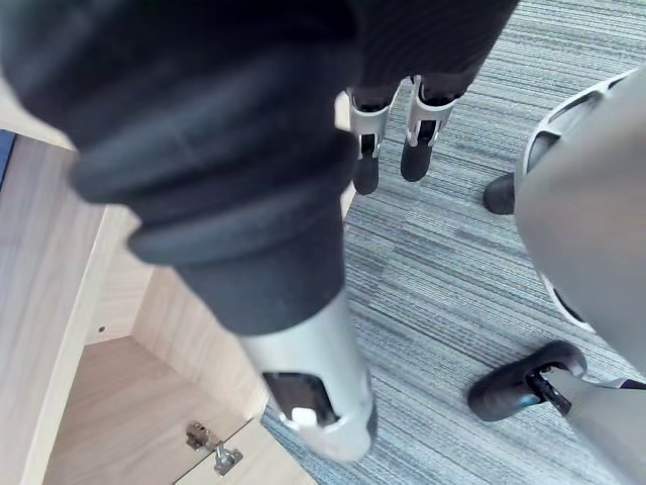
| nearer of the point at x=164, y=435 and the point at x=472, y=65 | the point at x=472, y=65 |
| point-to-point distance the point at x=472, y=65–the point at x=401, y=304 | 20.7 in |
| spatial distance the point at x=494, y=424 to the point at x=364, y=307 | 11.4 in |
